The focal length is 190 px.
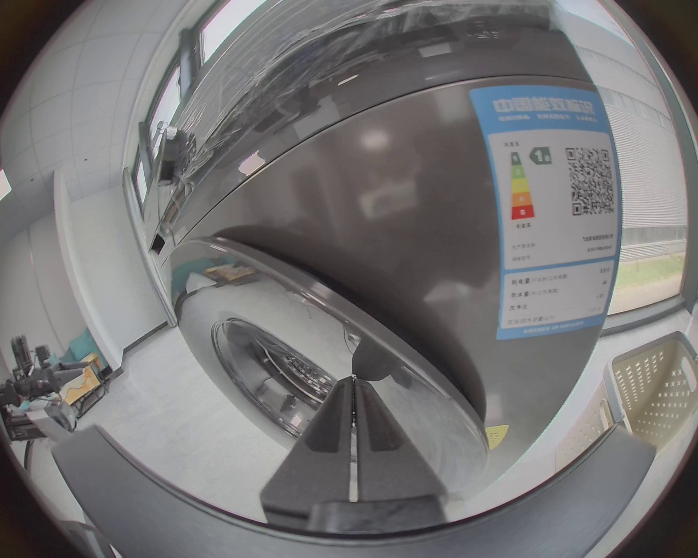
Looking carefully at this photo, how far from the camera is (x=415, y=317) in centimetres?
8.8

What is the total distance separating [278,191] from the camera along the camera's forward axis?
3.46 inches

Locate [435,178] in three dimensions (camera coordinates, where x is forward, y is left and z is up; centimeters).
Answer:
(6.1, -3.2, 3.7)

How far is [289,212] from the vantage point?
0.091 metres

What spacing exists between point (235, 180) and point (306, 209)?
0.174 ft

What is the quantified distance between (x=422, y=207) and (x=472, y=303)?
0.047m

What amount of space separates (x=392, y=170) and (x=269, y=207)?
0.066 metres

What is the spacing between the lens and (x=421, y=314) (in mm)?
86

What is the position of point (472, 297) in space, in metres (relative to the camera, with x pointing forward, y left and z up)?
(0.073, -0.053, -0.008)

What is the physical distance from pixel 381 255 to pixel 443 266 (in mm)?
27

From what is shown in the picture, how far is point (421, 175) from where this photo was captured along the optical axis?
0.206 feet

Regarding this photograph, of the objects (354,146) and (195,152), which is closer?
(354,146)

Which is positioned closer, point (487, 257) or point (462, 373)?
point (487, 257)

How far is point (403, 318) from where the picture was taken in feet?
0.297

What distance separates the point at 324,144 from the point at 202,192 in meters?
0.103

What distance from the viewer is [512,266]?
0.062 m

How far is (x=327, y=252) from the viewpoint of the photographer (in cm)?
9.2

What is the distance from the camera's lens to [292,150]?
7.6 cm

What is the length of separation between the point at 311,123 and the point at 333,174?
2.6 cm

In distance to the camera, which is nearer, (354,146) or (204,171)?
(354,146)

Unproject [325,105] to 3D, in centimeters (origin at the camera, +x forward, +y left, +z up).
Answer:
(6.1, 1.0, 7.2)
